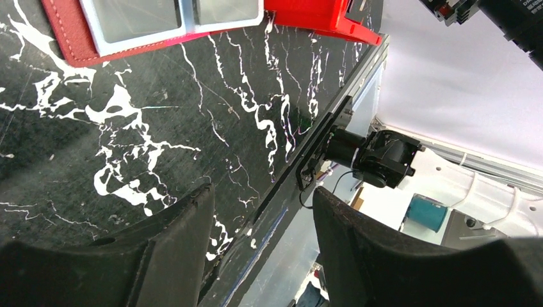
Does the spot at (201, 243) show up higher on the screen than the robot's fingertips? no
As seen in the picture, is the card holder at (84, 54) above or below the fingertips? above
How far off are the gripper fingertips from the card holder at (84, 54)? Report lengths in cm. 11.6 cm
